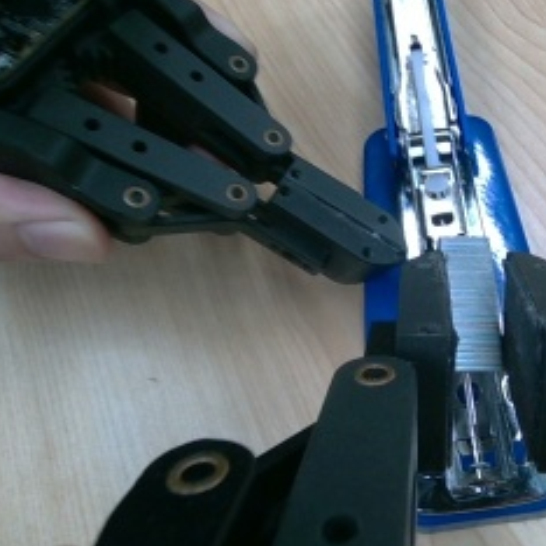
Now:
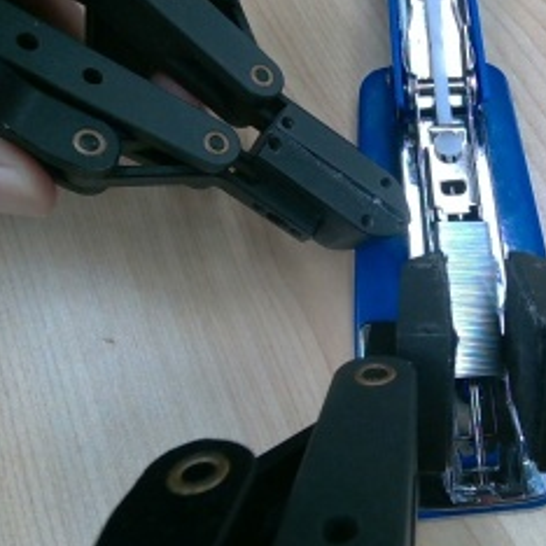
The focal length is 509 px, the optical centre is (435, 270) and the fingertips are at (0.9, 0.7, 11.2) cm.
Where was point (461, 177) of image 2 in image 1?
[450, 210]
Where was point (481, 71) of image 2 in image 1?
[463, 120]
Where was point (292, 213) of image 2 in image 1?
[304, 250]
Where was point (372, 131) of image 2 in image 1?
[374, 182]
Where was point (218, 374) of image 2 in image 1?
[246, 403]
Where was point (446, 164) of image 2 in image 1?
[436, 200]
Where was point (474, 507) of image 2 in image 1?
[479, 510]
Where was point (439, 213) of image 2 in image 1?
[432, 243]
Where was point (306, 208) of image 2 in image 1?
[316, 245]
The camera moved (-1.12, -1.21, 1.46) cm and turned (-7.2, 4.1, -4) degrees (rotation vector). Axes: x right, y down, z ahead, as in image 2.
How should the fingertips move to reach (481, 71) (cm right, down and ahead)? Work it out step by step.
In image 1: (463, 120)
Lens distortion: small
Corrected for the turn = (463, 120) rotated by (7.2, -4.1, 4) degrees = (440, 49)
Shift in x = 440 - 481 = -41 px
Pixels from centre = 440 - 435 = 5 px
Depth = (focal length · move right - pixels from centre · move ahead) / shift = (509 · (-1.12) - 5 · 1.46) / (-41) = (-570.08 - 7.3) / (-41) = -577.38 / (-41) = 14.1 cm
Right of the camera = (x - centre x) · depth / focal length = (481 - 435) · 14.1 / 509 = 1.3 cm
Down from the camera = (y - centre y) · depth / focal length = (71 - 270) · 14.1 / 509 = -5.5 cm
Offset = (right, down, depth) - fingertips = (1.3, -5.5, 14.1) - (0.9, 0.7, 11.2) = (0.4, -6.2, 2.9) cm
Between the fingers? no
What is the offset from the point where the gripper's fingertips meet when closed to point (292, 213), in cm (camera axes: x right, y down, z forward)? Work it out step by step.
In image 1: (304, 250)
Lens distortion: small
Corrected for the turn = (304, 250) rotated by (7.2, -4.1, 4) degrees = (266, 173)
Shift in y = 173 - 213 = -40 px
Pixels from centre = 173 - 270 = -97 px
Depth = (focal length · move down - pixels from centre · move ahead) / shift = (509 · (-1.21) - (-97) · 1.46) / (-40) = (-615.89 - (-141.62)) / (-40) = -474.27 / (-40) = 11.9 cm
Right of the camera = (x - centre x) · depth / focal length = (292 - 435) · 11.9 / 509 = -3.3 cm
Down from the camera = (y - centre y) · depth / focal length = (213 - 270) · 11.9 / 509 = -1.3 cm
Offset = (right, down, depth) - fingertips = (-3.3, -1.3, 11.9) - (0.9, 0.7, 11.2) = (-4.2, -2.0, 0.7) cm
Between the fingers? maybe
